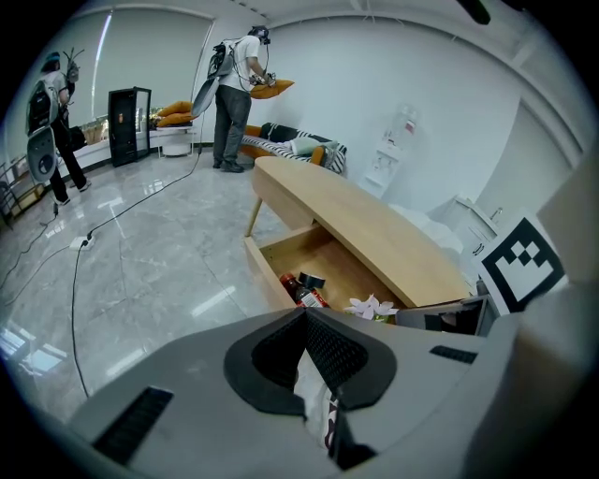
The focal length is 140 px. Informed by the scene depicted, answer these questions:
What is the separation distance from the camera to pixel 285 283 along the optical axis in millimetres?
252

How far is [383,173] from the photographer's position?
122.4cm

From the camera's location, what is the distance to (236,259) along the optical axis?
0.659 metres

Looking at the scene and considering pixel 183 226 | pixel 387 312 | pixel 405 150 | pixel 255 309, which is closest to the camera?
pixel 387 312

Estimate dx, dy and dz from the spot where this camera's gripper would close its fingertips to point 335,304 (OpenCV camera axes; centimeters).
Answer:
(6.1, 8.5, 17.1)

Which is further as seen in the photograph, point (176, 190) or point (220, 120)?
point (220, 120)

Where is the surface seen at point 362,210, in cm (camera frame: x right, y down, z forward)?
(19.0, -9.5, 42.8)

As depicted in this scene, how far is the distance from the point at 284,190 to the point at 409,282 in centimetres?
37.0

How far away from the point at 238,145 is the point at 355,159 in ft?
4.569

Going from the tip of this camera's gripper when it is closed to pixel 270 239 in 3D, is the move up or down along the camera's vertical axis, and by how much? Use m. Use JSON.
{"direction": "up", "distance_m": 0.052}

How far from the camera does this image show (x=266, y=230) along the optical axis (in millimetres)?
889

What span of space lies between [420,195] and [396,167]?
19.70 inches

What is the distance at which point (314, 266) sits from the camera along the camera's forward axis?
340 mm

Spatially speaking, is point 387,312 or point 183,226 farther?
point 183,226

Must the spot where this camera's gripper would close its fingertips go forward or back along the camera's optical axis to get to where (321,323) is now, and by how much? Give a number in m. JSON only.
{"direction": "back", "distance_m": 0.026}

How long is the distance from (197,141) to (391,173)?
3071 mm

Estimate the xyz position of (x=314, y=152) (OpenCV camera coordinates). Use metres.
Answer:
(0.109, -0.821, 1.197)

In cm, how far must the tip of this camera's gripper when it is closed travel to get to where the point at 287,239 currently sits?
20.3

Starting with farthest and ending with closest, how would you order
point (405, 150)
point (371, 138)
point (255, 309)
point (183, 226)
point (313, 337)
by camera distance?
point (371, 138), point (405, 150), point (183, 226), point (255, 309), point (313, 337)

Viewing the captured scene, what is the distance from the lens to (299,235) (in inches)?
12.54

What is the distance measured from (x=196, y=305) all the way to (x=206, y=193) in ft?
3.056

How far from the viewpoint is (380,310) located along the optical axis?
0.764 ft

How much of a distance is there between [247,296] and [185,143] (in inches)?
94.60

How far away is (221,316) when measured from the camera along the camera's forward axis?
44.8cm

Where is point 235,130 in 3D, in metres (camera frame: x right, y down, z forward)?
(-0.721, -1.163, 1.198)

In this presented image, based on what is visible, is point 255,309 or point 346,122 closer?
point 255,309

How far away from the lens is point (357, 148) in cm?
149.5
